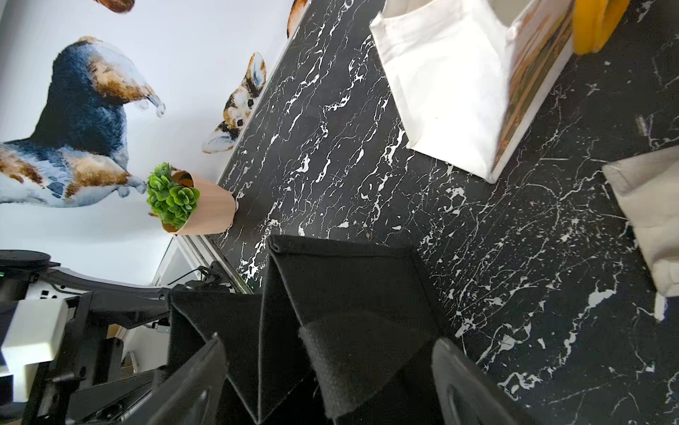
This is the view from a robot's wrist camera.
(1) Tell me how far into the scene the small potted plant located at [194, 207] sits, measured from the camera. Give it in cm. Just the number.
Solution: 49.1
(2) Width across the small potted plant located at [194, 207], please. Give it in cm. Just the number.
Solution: 12.4
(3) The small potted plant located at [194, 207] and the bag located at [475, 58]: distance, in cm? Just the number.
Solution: 50.7
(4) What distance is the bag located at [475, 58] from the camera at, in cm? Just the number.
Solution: 19.3
